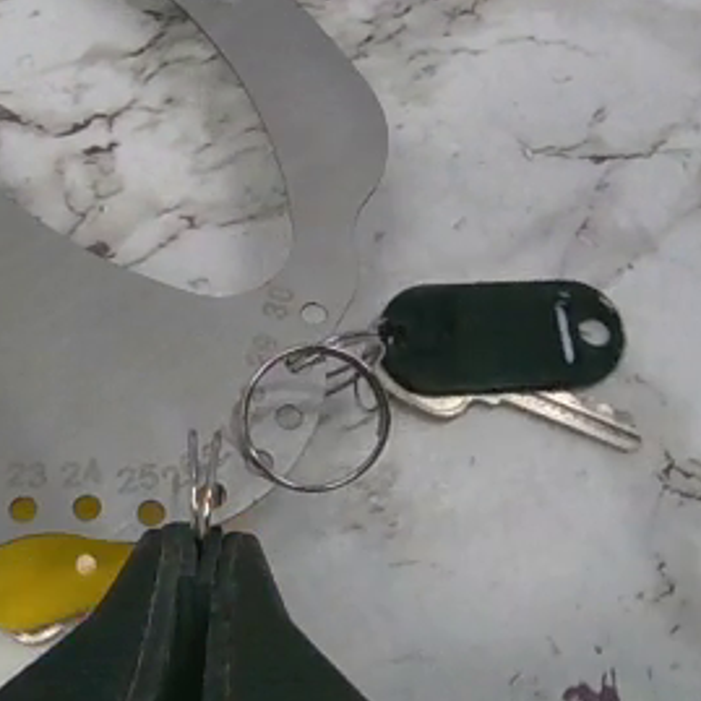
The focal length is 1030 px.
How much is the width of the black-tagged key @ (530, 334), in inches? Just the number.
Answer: 0.9
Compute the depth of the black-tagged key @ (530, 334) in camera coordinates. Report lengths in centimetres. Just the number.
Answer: 19.6
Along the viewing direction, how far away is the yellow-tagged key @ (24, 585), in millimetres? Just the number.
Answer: 179
